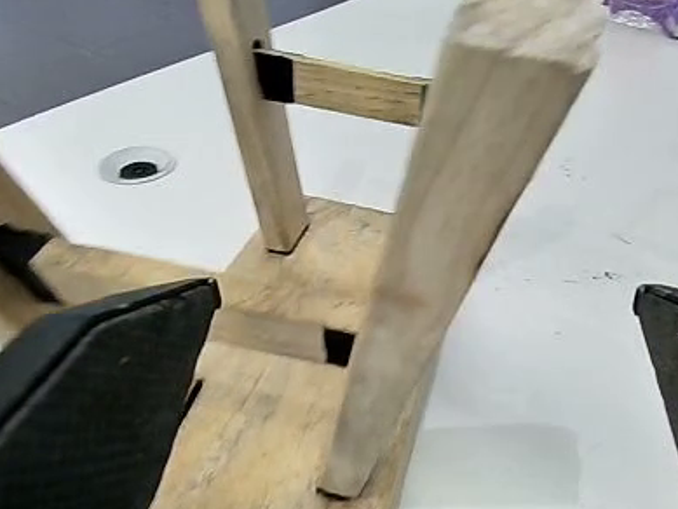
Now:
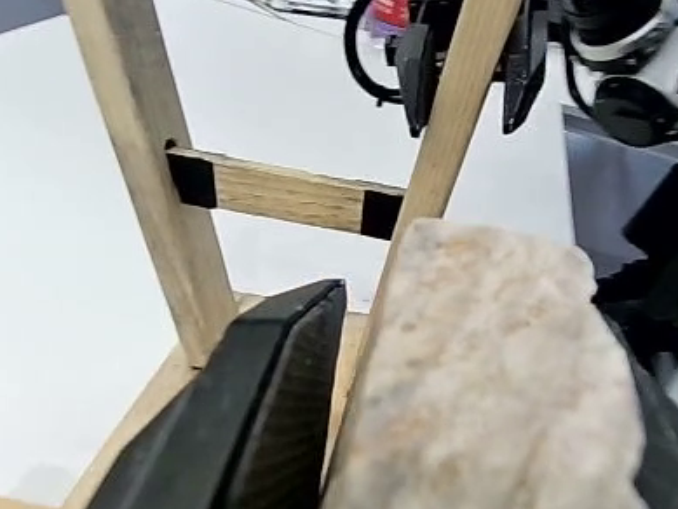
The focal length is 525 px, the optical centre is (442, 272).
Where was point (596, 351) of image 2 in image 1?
moved
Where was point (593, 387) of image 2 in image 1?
moved
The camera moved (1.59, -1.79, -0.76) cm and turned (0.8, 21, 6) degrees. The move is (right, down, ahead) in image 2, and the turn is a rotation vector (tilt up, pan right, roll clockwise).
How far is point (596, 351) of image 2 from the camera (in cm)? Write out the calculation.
Same point in image 1: it moved, so can't triangulate
Depth by eye ≈ 6.6 cm
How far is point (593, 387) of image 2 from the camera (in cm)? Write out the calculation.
Same point in image 1: it moved, so can't triangulate
Depth by eye ≈ 6.2 cm
